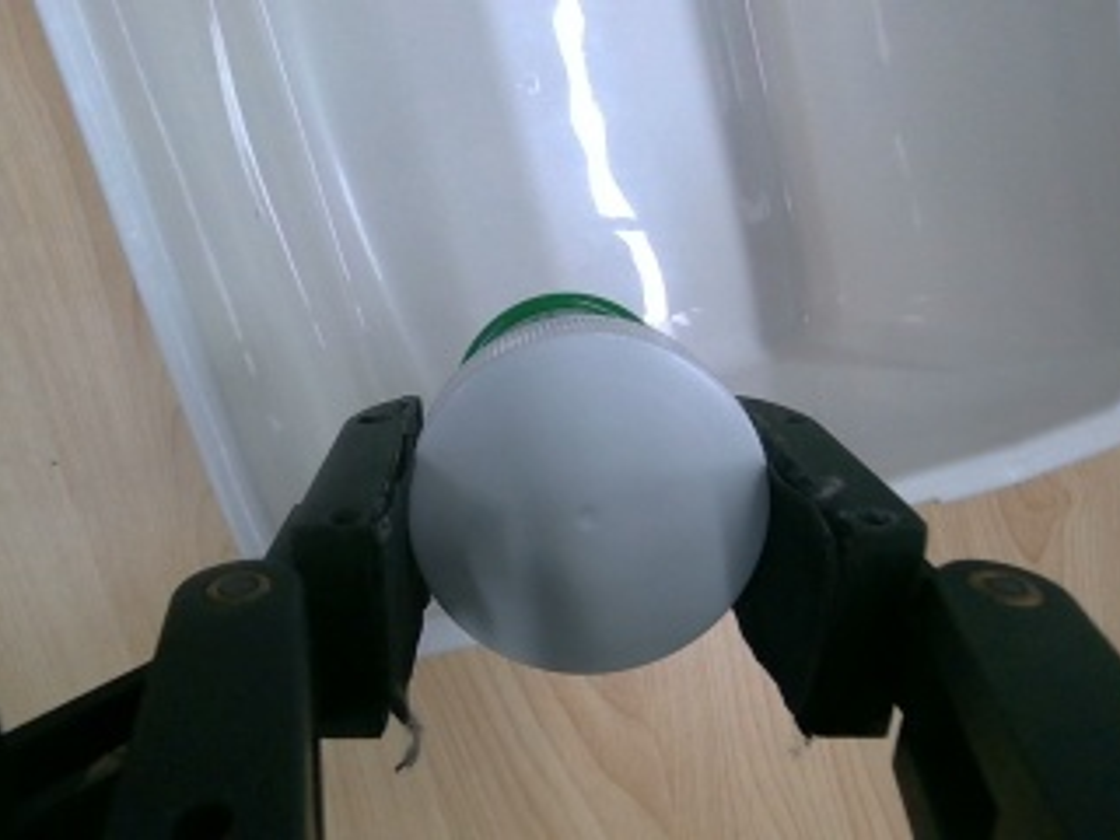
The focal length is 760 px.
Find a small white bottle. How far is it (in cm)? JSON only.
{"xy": [586, 523], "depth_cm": 8.8}
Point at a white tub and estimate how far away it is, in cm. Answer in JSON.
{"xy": [981, 460], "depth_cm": 18.8}
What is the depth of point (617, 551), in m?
0.089
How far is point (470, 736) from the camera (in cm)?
28.6
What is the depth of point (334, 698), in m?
0.079
